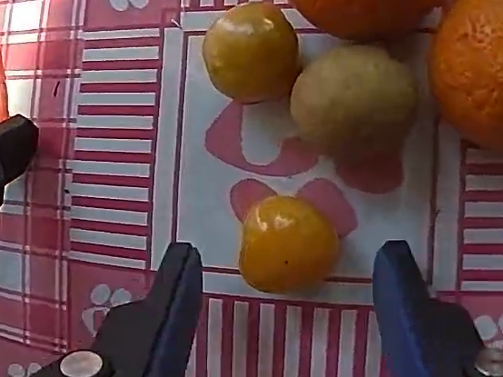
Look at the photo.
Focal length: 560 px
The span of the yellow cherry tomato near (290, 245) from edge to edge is 2 cm.
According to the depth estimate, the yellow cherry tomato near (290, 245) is 12 cm from the camera.
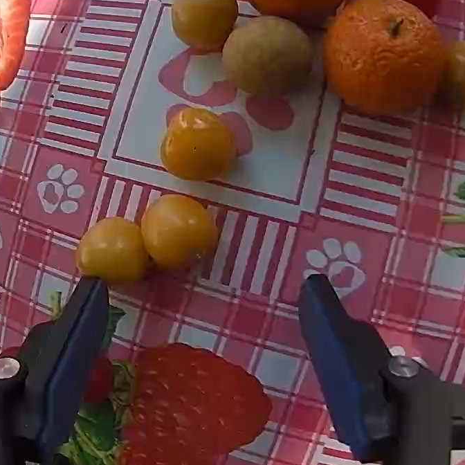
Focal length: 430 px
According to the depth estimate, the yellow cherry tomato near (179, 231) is 12 cm from the camera.
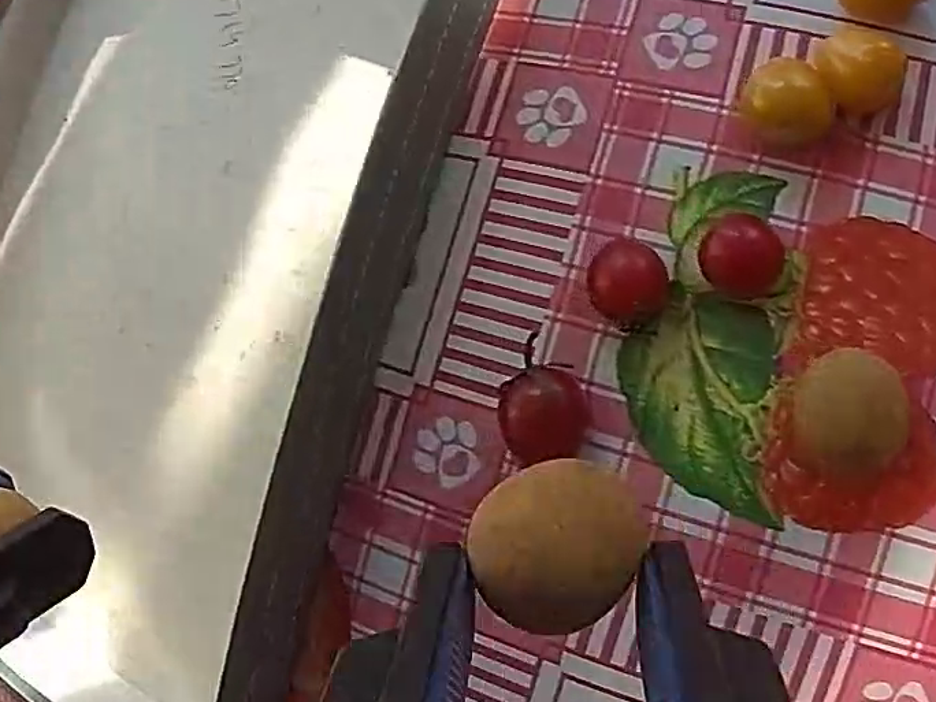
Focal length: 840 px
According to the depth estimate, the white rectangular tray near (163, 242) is 25 cm from the camera.
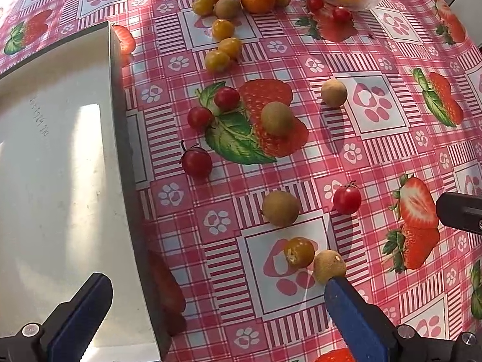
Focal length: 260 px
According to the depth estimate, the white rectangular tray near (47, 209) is 19 cm from the camera.
